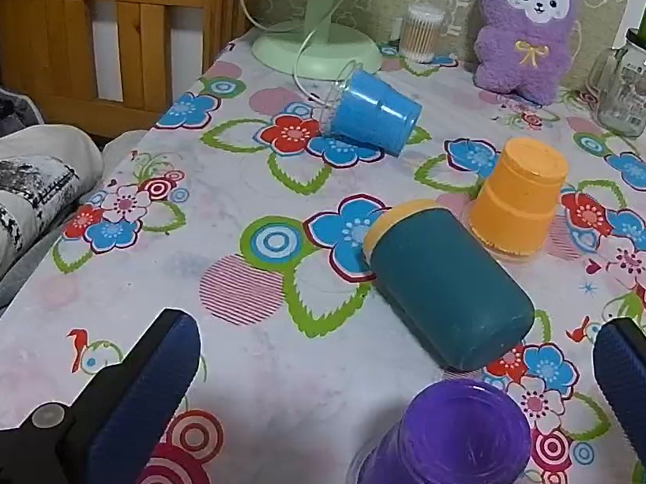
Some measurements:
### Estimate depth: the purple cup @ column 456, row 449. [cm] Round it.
About 16 centimetres from the camera.

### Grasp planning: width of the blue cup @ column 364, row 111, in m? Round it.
Around 0.08 metres, I'd say.

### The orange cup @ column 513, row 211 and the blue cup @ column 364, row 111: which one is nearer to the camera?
Going with the orange cup.

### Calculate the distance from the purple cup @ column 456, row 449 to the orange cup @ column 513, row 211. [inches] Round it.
Roughly 9 inches in a straight line.

